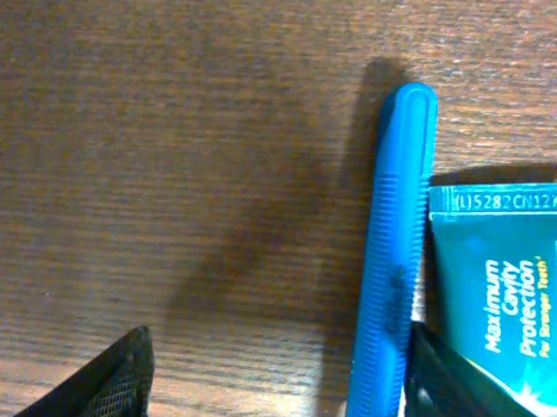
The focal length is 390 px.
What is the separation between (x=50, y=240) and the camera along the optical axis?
9.9 cm

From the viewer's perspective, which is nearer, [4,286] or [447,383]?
[447,383]

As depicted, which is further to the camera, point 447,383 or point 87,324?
point 87,324

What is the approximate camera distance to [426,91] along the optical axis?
0.278 ft

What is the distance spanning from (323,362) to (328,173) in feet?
0.16

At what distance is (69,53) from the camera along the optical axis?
9.3 centimetres

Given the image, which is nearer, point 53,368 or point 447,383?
point 447,383

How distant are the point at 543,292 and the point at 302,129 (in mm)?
64

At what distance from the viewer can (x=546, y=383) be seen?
8.5cm

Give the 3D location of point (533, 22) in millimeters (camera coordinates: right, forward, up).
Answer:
(58, 89, 42)

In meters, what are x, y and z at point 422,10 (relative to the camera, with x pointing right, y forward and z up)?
(0.033, 0.089, 0.045)

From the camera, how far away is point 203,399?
10.4cm

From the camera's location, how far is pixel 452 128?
0.09m

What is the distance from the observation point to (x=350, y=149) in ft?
0.31

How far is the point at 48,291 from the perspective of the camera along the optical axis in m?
0.10

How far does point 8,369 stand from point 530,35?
0.518ft

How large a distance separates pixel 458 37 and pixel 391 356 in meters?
0.07

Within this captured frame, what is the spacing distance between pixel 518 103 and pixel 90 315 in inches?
4.70

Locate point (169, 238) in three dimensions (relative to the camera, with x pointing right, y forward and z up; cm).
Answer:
(-2.8, 9.8, -0.8)

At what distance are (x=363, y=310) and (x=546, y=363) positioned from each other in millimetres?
40

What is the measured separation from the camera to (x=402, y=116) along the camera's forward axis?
0.278 feet
